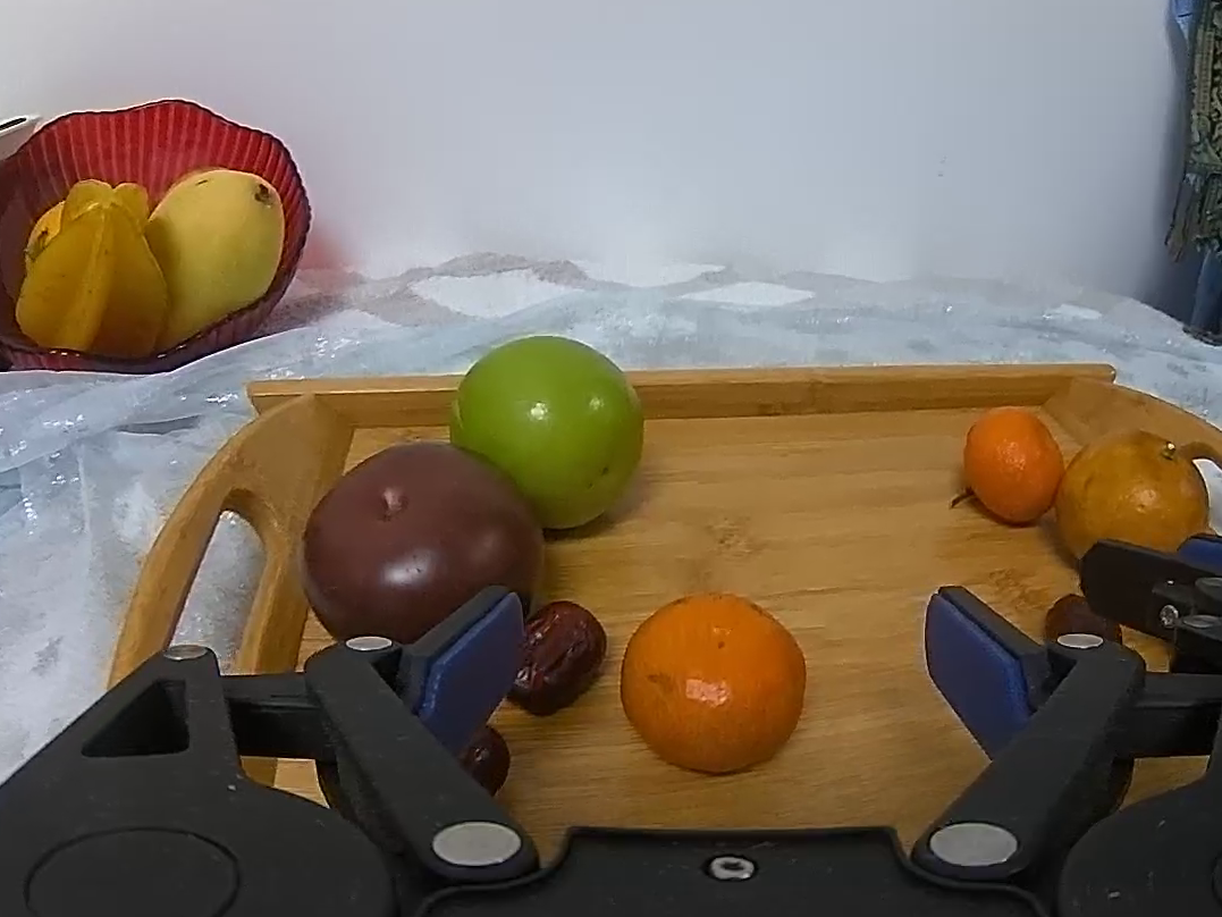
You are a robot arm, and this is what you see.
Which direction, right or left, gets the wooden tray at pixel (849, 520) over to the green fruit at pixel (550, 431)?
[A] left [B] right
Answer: [A]
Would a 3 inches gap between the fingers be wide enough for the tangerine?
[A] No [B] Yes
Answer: [B]
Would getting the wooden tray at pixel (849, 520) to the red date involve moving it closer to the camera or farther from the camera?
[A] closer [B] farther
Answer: [A]
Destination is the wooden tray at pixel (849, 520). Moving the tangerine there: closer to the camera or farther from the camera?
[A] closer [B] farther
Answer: [B]
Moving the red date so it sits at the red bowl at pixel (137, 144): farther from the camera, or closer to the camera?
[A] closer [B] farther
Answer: [B]
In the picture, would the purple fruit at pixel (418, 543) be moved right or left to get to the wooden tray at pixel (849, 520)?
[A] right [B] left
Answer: [A]
